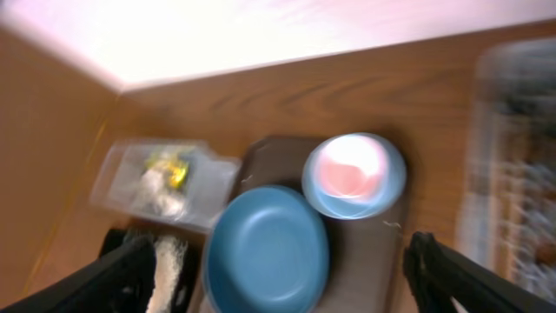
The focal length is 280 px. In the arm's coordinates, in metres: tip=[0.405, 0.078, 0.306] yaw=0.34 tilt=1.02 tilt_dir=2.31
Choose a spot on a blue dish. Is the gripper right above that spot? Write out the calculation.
Blue dish: at (265, 261)
Going straight down, the gripper lands at: (416, 288)
Offset right in the picture ~ -0.211 m
Offset up in the picture ~ 0.041 m
Picture right, in the arm's axes = (cos(yaw), sin(yaw)) = (cos(0.34), sin(0.34)) = (0.943, 0.333)
Picture up, in the arm's axes = (-sin(yaw), cos(yaw)) = (-0.333, 0.943)
Move = offset right * picture right + offset up * picture up = -0.211 * (0.943, 0.333) + 0.041 * (-0.333, 0.943) = (-0.213, -0.032) m
New position = tip + move = (0.405, 0.078) + (-0.213, -0.032) = (0.192, 0.046) m
Distance to move = sqrt((-0.213)**2 + (-0.032)**2) = 0.215 m
Lined up (within 0.02 m)? 0.215 >= 0.02, so no
